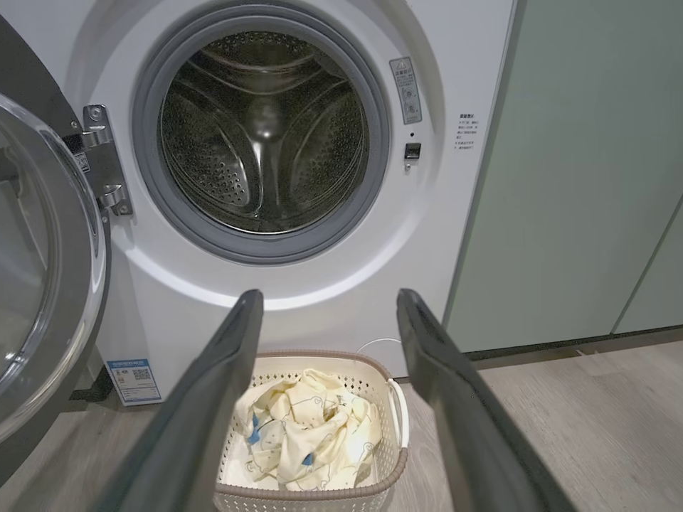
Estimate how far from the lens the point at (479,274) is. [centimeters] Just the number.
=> 58.2
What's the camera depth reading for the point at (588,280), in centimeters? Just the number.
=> 64.5
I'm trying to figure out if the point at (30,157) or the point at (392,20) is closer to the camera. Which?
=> point at (30,157)
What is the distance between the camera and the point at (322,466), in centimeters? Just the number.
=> 47.9
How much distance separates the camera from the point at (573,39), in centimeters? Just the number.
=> 41.3
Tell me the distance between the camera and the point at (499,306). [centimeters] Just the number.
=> 63.2
